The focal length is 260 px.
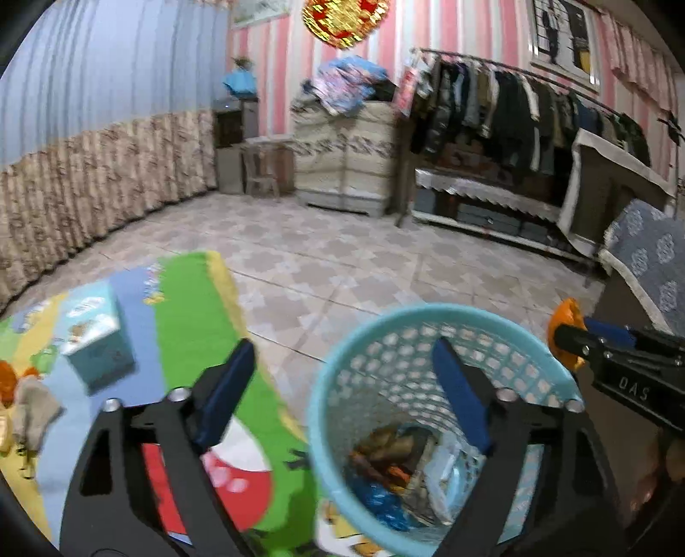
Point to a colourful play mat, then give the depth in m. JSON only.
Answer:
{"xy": [184, 334], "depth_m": 0.233}

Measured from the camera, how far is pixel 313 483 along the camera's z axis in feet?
0.423

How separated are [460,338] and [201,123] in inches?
116.12

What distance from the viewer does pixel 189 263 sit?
0.356 metres

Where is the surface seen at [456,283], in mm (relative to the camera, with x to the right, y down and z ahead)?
(569, 54, 1233)

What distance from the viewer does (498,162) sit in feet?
4.969

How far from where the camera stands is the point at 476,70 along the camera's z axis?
1.190 m

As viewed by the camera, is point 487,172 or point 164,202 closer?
point 487,172

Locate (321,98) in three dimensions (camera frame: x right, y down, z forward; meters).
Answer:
(-0.143, -1.212, 1.560)

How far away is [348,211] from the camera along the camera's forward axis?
2.053m

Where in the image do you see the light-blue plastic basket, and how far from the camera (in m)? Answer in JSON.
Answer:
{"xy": [427, 309], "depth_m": 0.260}

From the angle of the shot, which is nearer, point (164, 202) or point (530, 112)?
point (530, 112)

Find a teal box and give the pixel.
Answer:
(96, 343)

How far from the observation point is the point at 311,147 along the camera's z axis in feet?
6.089

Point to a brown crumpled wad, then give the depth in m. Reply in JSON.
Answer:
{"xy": [385, 441], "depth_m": 0.293}

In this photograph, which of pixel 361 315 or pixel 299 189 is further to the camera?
pixel 299 189

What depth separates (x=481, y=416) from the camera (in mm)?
65

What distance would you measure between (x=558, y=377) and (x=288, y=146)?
2.463 metres

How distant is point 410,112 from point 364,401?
5.694 feet

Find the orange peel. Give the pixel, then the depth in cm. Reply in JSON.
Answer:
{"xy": [566, 312], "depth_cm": 14.2}

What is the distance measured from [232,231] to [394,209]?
126.7 centimetres

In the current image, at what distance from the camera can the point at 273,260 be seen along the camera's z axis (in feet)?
4.470
